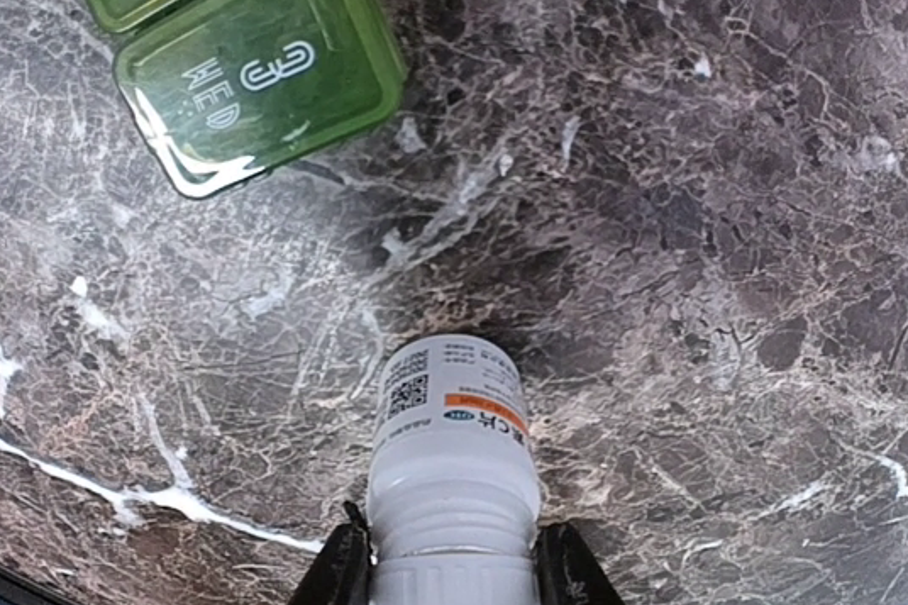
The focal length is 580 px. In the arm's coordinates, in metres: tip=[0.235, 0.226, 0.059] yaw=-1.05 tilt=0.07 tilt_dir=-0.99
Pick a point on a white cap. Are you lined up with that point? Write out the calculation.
White cap: at (436, 602)
Spot straight below the gripper: (453, 549)
Offset right in the image: about -0.003 m
Offset up in the image: about 0.004 m
Image right, in the arm's axes = (cos(yaw), sin(yaw)) = (cos(-1.05), sin(-1.05)) = (0.498, -0.867)
Image up, in the arm's axes = (-sin(yaw), cos(yaw)) = (0.867, 0.498)
Move = offset right * image right + offset up * image up = -0.003 * (0.498, -0.867) + 0.004 * (0.867, 0.498) = (0.002, 0.005) m
Goal = tip + move = (0.235, 0.226) + (0.002, 0.005) = (0.237, 0.231) m
Length of the move = sqrt(0.002^2 + 0.005^2) = 0.005 m
Lined up (within 0.02 m)? 0.005 < 0.02, so yes
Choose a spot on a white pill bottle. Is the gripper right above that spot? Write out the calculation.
White pill bottle: at (454, 482)
Spot straight below the gripper: (453, 549)
Offset right in the image: about 0.001 m
Offset up in the image: about 0.012 m
Image right, in the arm's axes = (cos(yaw), sin(yaw)) = (cos(-1.05), sin(-1.05)) = (0.498, -0.867)
Image up, in the arm's axes = (-sin(yaw), cos(yaw)) = (0.867, 0.498)
Move = offset right * image right + offset up * image up = 0.001 * (0.498, -0.867) + 0.012 * (0.867, 0.498) = (0.011, 0.005) m
Goal = tip + move = (0.235, 0.226) + (0.011, 0.005) = (0.246, 0.231) m
Length of the move = sqrt(0.011^2 + 0.005^2) = 0.012 m
Lined up (within 0.02 m)? 0.012 < 0.02, so yes
